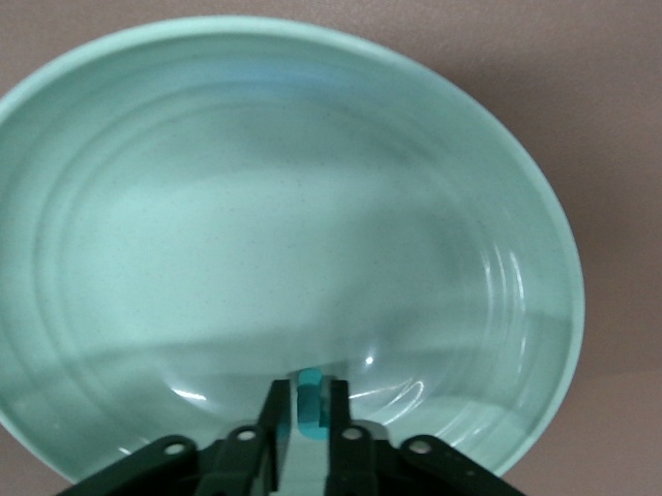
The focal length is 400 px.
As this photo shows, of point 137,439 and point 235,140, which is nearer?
point 235,140

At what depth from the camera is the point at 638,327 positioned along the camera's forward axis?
153 millimetres

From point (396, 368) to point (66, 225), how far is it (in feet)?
0.412

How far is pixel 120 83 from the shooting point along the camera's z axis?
0.099 metres

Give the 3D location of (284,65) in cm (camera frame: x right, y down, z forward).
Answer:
(-1.2, -4.6, 9.7)

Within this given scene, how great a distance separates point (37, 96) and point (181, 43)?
0.123 feet

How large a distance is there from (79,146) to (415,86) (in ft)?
0.308

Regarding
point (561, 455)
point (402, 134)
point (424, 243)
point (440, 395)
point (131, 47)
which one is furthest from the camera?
point (561, 455)

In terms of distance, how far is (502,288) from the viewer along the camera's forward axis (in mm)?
130

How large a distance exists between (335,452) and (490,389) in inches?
2.65

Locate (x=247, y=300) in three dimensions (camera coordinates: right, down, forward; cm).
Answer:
(-3.1, 1.7, 14.4)

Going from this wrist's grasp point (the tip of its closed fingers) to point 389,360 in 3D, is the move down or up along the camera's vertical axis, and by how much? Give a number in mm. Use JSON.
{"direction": "up", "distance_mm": 21}

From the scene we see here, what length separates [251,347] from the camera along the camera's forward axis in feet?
0.502

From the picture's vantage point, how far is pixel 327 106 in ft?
0.358

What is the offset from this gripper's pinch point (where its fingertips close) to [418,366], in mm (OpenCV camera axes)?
(42, -19, -11)

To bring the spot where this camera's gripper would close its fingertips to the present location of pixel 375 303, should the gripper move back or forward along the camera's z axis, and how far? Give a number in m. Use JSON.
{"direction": "back", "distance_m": 0.021}

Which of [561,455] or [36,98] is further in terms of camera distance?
[561,455]

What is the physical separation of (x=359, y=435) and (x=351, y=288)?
0.047 m

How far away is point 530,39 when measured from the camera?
11.1cm

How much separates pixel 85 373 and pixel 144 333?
0.090ft

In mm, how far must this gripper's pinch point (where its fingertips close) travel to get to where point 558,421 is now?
110

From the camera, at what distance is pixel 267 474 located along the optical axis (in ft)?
0.372

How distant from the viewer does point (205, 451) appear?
11.8 cm

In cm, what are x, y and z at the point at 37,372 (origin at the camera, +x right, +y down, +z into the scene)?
(-10.6, 4.3, 14.2)

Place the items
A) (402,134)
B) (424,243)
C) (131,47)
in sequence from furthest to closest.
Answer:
1. (424,243)
2. (402,134)
3. (131,47)

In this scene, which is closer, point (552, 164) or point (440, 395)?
point (552, 164)

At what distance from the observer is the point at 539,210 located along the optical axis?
10.6cm
